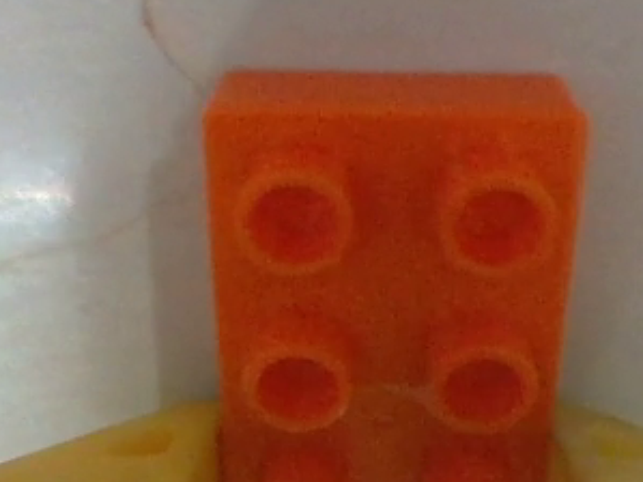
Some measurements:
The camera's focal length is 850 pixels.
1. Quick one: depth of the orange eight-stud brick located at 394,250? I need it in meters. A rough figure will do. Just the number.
0.07
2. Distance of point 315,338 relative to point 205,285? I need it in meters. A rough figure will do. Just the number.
0.02
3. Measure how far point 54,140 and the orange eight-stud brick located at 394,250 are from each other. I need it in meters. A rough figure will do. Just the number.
0.03
